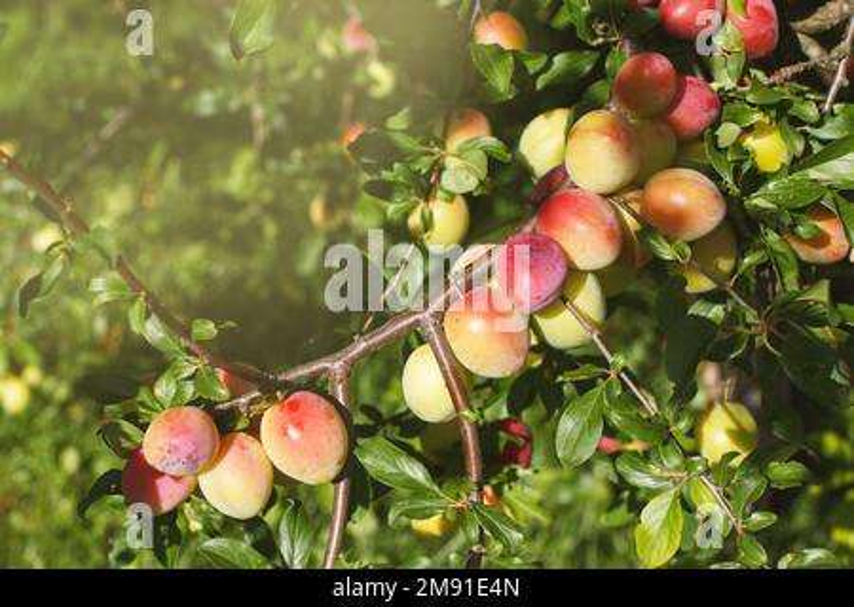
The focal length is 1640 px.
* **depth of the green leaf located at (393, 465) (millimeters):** 700
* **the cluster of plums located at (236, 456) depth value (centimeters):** 68.6
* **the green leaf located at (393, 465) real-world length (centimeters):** 4.1
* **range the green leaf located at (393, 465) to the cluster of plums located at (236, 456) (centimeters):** 6.7
